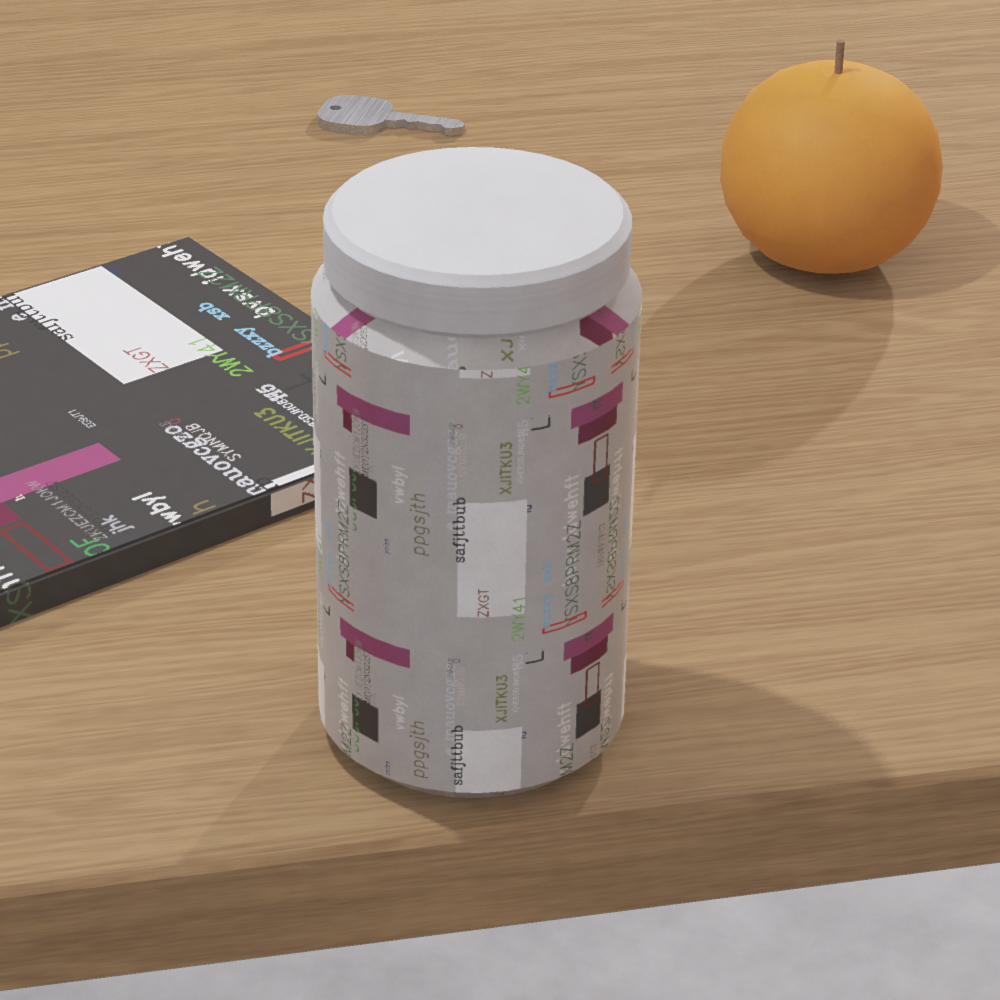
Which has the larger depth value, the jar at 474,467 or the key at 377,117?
the key
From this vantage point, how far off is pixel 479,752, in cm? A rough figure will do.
around 69 centimeters
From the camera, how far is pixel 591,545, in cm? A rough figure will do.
around 68 centimeters
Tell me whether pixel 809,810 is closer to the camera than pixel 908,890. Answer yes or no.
yes
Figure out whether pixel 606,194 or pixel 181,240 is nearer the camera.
pixel 606,194
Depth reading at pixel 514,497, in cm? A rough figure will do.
around 66 centimeters
